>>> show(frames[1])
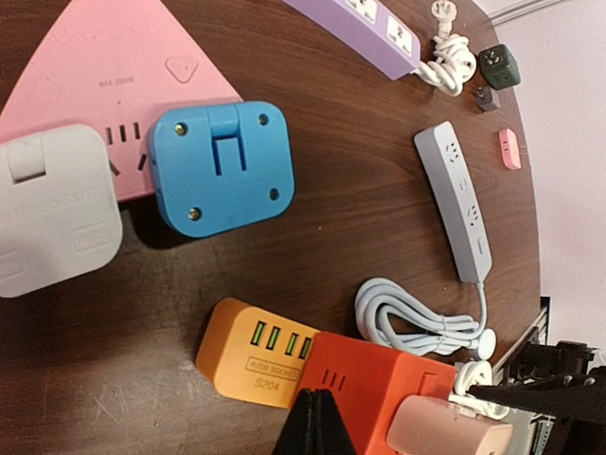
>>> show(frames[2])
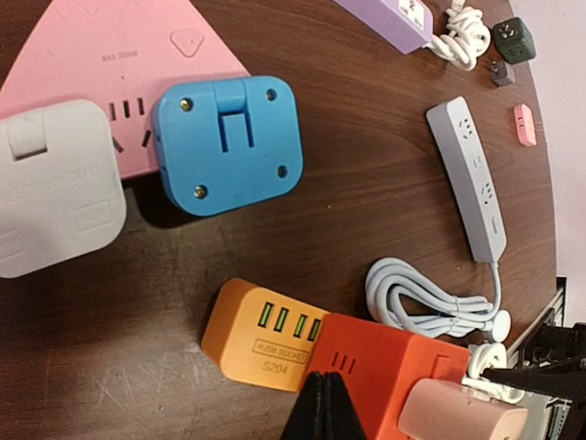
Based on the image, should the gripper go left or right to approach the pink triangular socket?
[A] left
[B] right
[A]

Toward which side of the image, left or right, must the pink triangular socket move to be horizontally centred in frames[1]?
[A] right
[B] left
[A]

